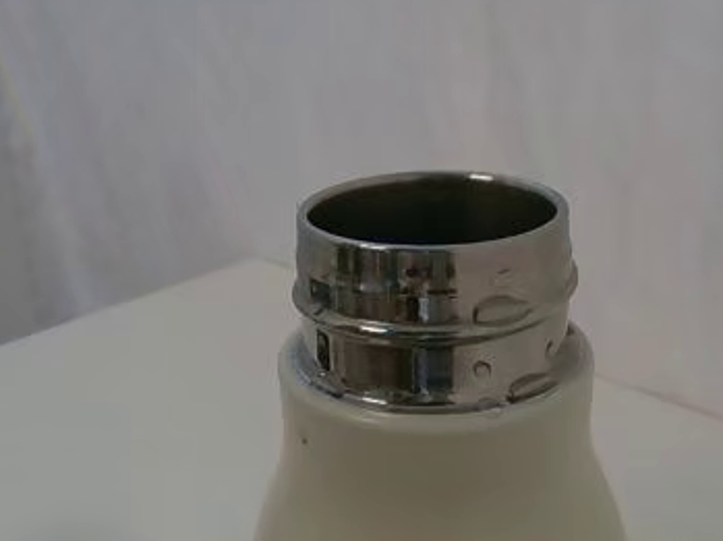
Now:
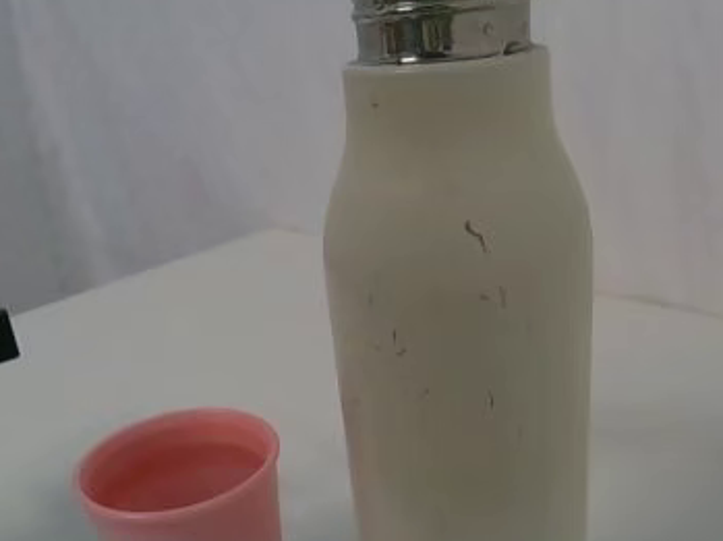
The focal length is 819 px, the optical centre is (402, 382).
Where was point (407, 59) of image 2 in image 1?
[367, 398]
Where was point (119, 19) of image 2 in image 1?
[98, 18]
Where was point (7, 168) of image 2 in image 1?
out of view
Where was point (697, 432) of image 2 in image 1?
out of view
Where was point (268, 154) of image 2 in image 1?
[253, 183]
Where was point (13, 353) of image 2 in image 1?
out of view
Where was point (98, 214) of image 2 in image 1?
[73, 220]
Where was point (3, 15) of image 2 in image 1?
out of view
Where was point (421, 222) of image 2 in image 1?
out of view
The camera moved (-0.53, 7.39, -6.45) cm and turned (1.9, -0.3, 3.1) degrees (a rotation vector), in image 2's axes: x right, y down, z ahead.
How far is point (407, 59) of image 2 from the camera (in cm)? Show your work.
Same point in image 1: (367, 398)
Lens distortion: small
Corrected for the turn = (367, 398) rotated by (-1.9, 0.3, -3.1) degrees = (373, 427)
Parallax in y = 427 - 59 = 368 px
Pixels from centre = 427 - 382 = 45 px
Depth = (focal length * move down - pixels from centre * move ahead) / parallax = (819 * 7.39 - 45 * (-6.45)) / 368 = (6052.41 - (-290.25)) / 368 = 6342.66 / 368 = 17.2 cm
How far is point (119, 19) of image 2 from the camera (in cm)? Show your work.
Same point in image 1: (98, 18)
Lens distortion: small
Corrected for the turn = (98, 18) rotated by (-1.9, 0.3, -3.1) degrees = (89, 67)
Parallax in y = 67 - 19 = 48 px
Pixels from centre = 67 - 382 = -315 px
Depth = (focal length * move down - pixels from centre * move ahead) / parallax = (819 * 7.39 - (-315) * (-6.45)) / 48 = (6052.41 - 2031.75) / 48 = 4020.66 / 48 = 83.8 cm
